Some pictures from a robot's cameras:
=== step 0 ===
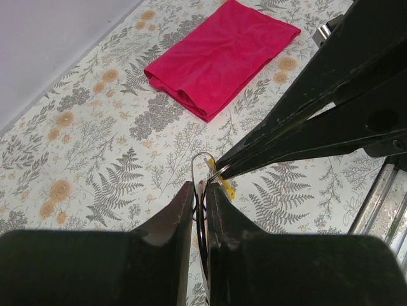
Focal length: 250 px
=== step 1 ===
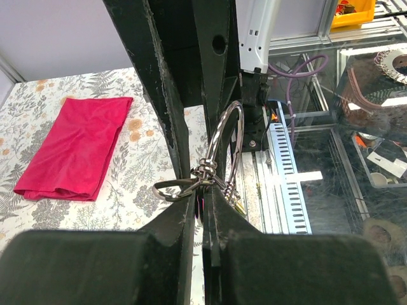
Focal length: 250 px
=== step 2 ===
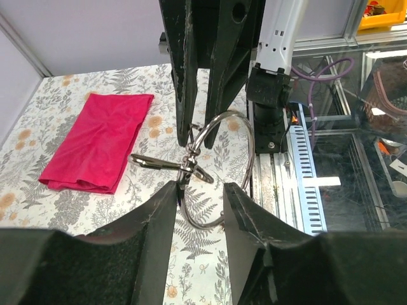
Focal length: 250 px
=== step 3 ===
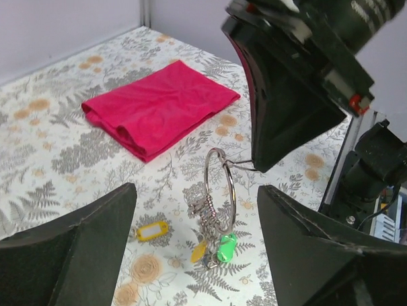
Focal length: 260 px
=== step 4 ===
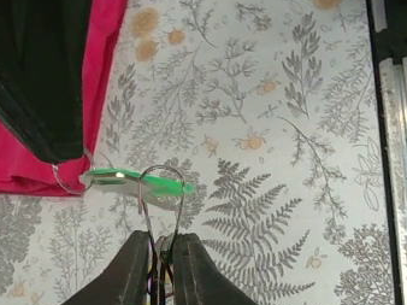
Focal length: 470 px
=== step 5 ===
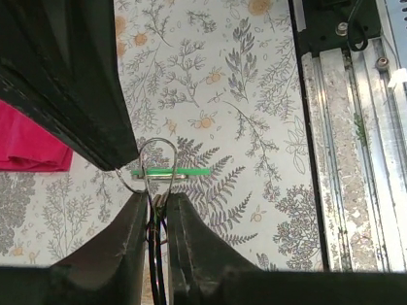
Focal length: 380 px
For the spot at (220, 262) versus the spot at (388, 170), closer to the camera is the spot at (220, 262).
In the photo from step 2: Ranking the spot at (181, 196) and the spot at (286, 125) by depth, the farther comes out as the spot at (286, 125).
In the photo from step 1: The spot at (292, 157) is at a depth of 53.1 cm.
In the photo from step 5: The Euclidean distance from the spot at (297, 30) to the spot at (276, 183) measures 17.8 cm.
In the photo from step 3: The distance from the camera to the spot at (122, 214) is 12.3 cm.
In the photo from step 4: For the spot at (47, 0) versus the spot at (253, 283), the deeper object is the spot at (253, 283).
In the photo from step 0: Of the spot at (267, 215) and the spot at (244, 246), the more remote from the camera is the spot at (267, 215).
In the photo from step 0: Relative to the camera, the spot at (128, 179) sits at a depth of 46.9 cm.
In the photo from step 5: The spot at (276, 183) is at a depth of 39.7 cm.
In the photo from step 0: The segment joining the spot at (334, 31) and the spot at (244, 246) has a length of 8.5 cm.
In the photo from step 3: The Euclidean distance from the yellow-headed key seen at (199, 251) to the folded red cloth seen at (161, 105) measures 32.1 cm.
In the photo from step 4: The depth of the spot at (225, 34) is 50.6 cm.
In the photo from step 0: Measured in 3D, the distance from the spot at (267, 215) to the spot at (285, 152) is 31.9 cm.
